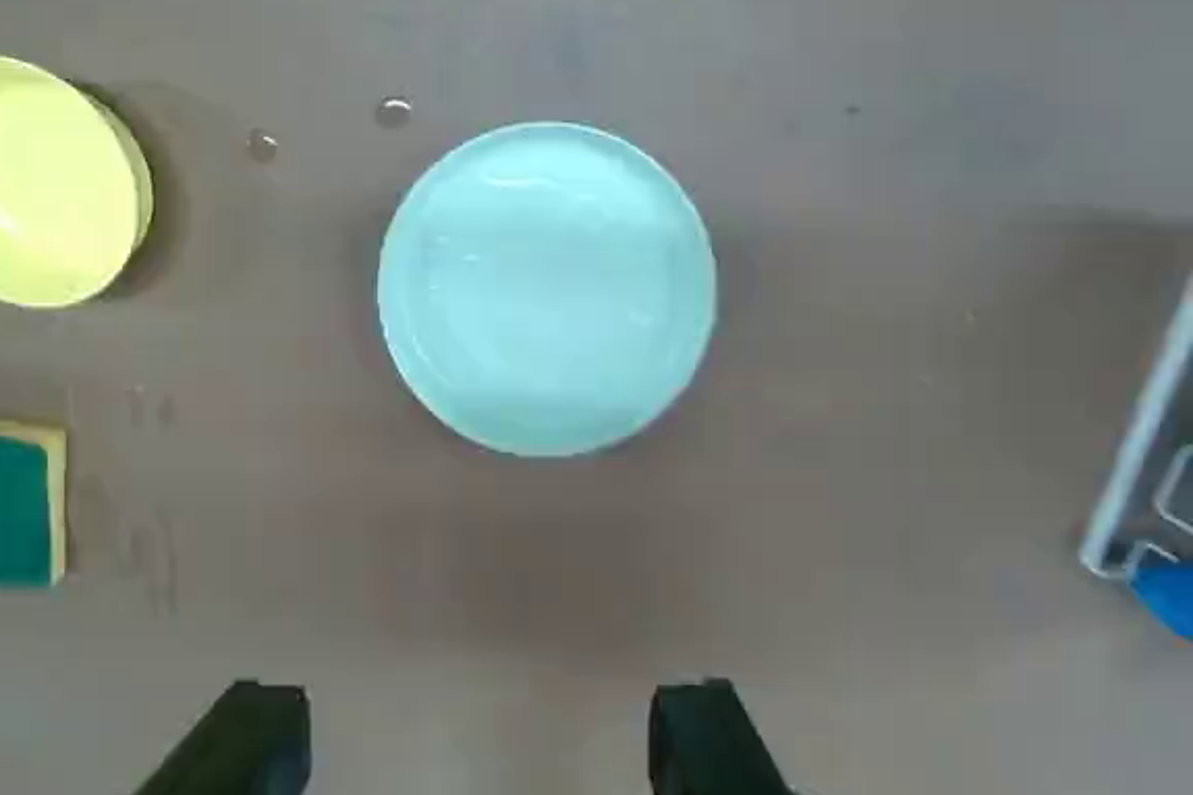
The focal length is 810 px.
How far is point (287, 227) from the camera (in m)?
0.444
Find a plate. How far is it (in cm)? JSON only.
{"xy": [548, 287], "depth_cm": 45.3}
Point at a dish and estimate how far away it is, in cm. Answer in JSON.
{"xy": [17, 181], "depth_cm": 42.9}
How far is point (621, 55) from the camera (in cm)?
41.0
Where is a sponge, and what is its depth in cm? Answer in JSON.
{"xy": [1, 501], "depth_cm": 49.4}
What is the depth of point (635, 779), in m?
0.591
